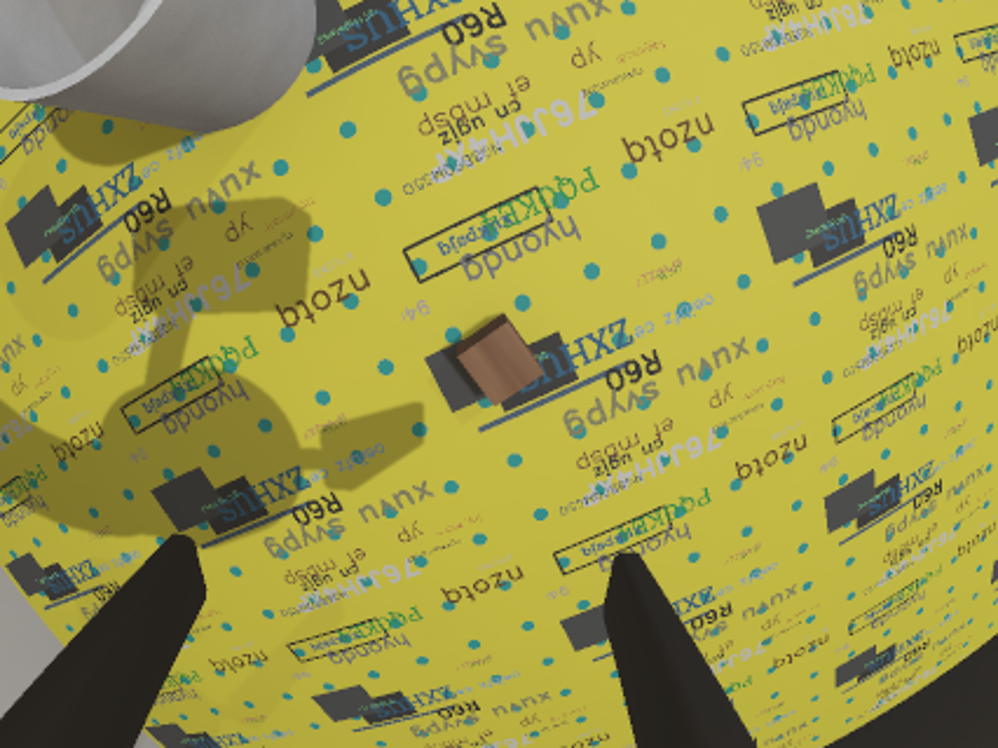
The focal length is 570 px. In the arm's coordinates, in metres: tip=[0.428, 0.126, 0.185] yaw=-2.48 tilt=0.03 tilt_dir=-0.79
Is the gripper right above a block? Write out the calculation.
Block: pixel (500, 359)
Going straight down, the gripper lands at: (430, 381)
Error right in the image ≈ 0.026 m
Error up in the image ≈ 0.015 m
Image right, in the arm's axes = (cos(yaw), sin(yaw)) = (cos(-2.48), sin(-2.48)) = (-0.789, -0.614)
Image up, in the arm's axes = (-sin(yaw), cos(yaw)) = (0.614, -0.789)
Move = error right × image right + error up × image up = 0.026 × (-0.789, -0.614) + 0.015 × (0.614, -0.789) = (-0.011, -0.028) m
Target = tip + move = (0.428, 0.126) + (-0.011, -0.028) = (0.417, 0.098) m
Distance to move = √((-0.011)² + (-0.028)²) = 0.030 m
Lined up (within 0.02 m)? 0.030 ≥ 0.02, so no
